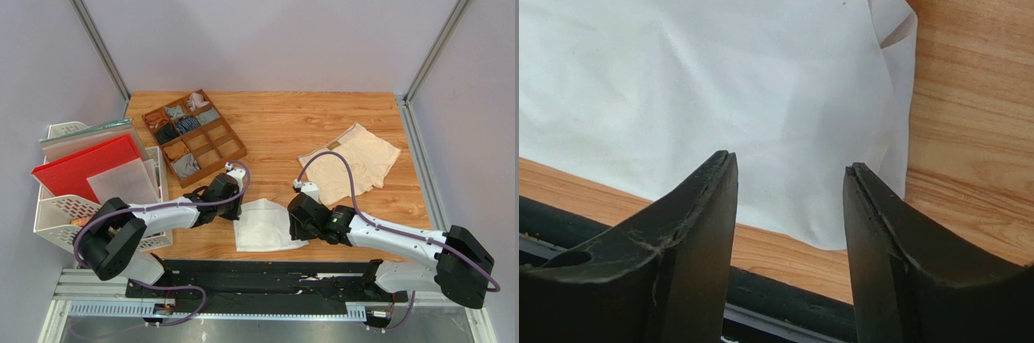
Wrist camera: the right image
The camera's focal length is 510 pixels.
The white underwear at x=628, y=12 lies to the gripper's left.
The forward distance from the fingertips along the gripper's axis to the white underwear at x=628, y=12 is 7cm.
